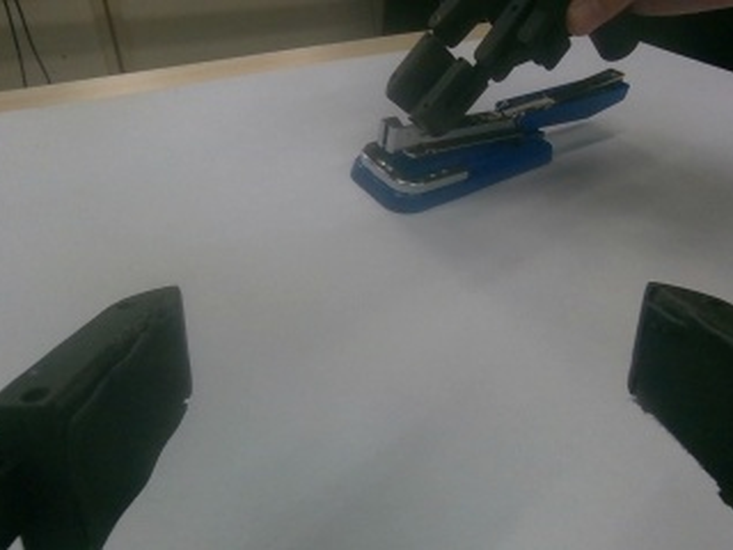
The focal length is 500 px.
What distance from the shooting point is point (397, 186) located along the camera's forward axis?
272mm

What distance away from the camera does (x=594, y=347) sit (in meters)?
0.21

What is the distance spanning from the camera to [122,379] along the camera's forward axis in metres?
0.07

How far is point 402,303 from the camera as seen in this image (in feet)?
0.73

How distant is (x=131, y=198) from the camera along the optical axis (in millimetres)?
269

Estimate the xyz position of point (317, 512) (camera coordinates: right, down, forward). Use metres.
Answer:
(-0.015, 0.074, 0.154)

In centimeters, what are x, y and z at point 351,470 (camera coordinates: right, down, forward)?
(-0.5, 6.5, 16.4)

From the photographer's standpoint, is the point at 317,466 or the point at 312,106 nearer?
the point at 317,466

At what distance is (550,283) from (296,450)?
5.75 inches

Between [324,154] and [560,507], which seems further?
[324,154]

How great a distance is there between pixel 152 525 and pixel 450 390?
110mm

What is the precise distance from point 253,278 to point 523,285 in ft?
0.42

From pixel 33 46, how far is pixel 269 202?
126.7 cm

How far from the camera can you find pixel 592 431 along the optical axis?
182mm

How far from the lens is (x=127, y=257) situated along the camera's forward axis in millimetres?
233

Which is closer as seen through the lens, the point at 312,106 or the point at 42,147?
the point at 42,147

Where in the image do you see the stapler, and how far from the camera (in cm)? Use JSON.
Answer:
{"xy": [470, 161], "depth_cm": 29.7}

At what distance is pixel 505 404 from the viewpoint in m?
0.19
